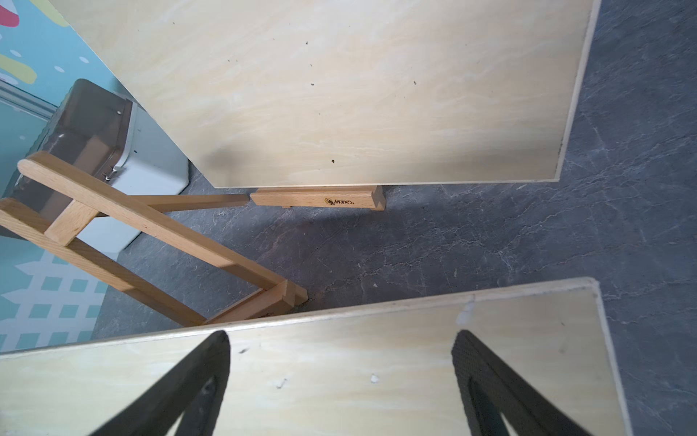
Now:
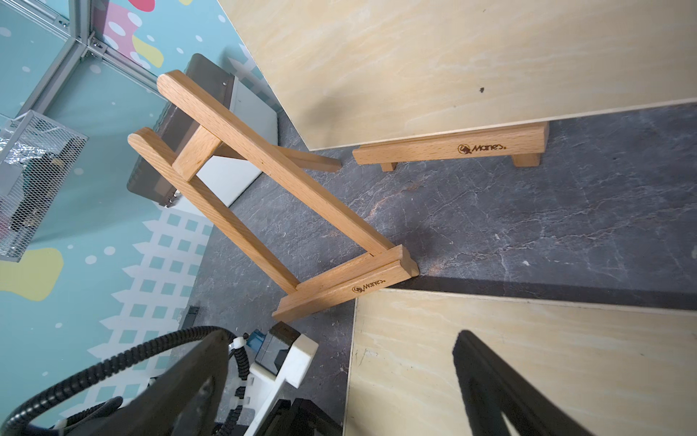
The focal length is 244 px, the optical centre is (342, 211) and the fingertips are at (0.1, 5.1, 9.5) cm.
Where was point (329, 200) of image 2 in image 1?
[216, 251]
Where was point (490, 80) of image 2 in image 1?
[336, 156]
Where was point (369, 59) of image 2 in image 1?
[249, 127]
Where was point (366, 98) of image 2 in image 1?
[254, 154]
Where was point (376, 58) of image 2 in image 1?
[253, 128]
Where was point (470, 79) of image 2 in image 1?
[323, 153]
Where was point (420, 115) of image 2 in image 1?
[297, 171]
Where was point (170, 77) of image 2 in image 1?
[33, 162]
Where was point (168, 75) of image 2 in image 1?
[30, 159]
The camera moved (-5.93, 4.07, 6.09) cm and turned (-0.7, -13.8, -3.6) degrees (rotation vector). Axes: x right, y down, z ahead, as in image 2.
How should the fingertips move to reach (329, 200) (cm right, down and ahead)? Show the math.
Match in image 1: (216, 251)
Lens distortion: small
Without the rotation = (216, 251) rotated by (0.7, 13.8, 3.6) degrees = (282, 239)
Shift in x = 282 − 329 = -47 px
Pixels from centre = 282 − 342 = -60 px
Depth = (focal length × move right − pixels from centre × move ahead) / shift = (244 × (-5.93) − (-60) × 6.09) / (-47) = (-1446.92 − (-365.4)) / (-47) = -1081.52 / (-47) = 23.0 cm
Right of the camera = (x − centre x) × depth / focal length = (329 − 342) × 23.0 / 244 = -1.2 cm
Down from the camera = (y − centre y) × depth / focal length = (200 − 211) × 23.0 / 244 = -1.0 cm
From the fingertips = (right, down, depth) − fingertips = (-1.2, -1.0, 23.0) − (0.1, 5.1, 9.5) = (-1.3, -6.1, 13.5) cm
Between the fingers? no
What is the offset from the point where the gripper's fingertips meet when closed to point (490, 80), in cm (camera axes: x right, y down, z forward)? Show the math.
Match in image 1: (336, 156)
Lens distortion: small
Without the rotation = (336, 156) rotated by (0.7, 13.8, 3.6) degrees = (399, 153)
Shift in x = 399 − 490 = -91 px
Pixels from centre = 399 − 342 = 57 px
Depth = (focal length × move right − pixels from centre × move ahead) / shift = (244 × (-5.93) − 57 × 6.09) / (-91) = (-1446.92 − 347.13) / (-91) = -1794.05 / (-91) = 19.7 cm
Right of the camera ≈ 11.9 cm
Down from the camera ≈ -9.8 cm
From the fingertips = (right, down, depth) − fingertips = (11.9, -9.8, 19.7) − (0.1, 5.1, 9.5) = (11.8, -14.9, 10.2) cm
Between the fingers? no
